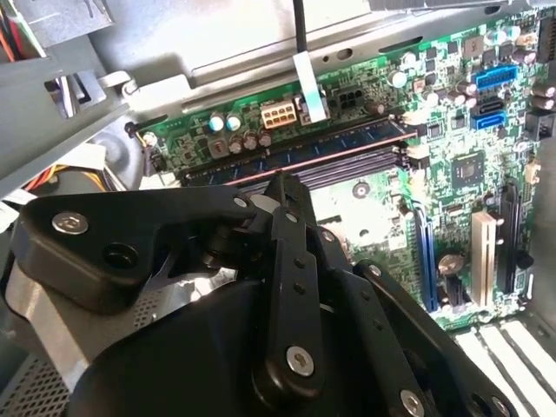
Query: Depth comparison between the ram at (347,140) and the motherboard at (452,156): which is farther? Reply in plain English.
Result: Of the ram at (347,140) and the motherboard at (452,156), the more remote from the camera is the motherboard.
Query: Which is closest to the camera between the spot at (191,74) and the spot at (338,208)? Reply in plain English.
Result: In this photo, of the spot at (191,74) and the spot at (338,208), the one closer to the camera is the spot at (191,74).
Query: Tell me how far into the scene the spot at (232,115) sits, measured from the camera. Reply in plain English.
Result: The z-distance from the camera to the spot at (232,115) is 7.9 in.
